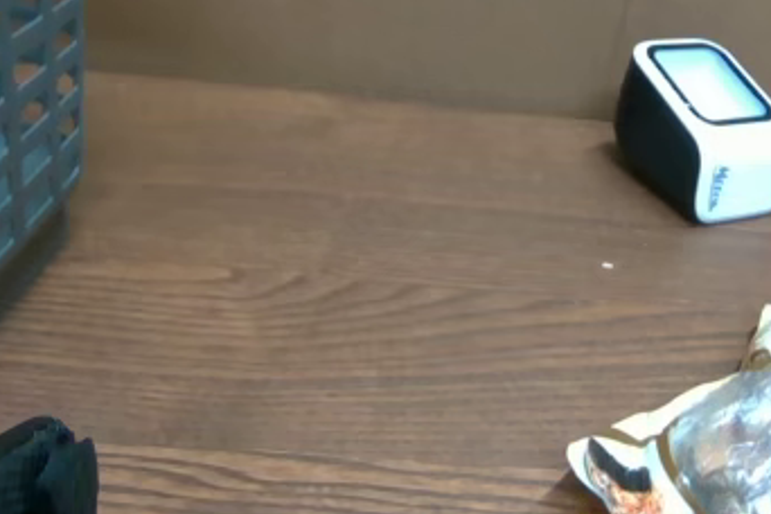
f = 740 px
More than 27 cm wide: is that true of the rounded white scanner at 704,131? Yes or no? no
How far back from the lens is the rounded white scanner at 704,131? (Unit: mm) 472 mm
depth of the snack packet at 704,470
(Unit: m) 0.283 m
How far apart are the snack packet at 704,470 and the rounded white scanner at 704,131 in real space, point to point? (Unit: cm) 25.1 cm
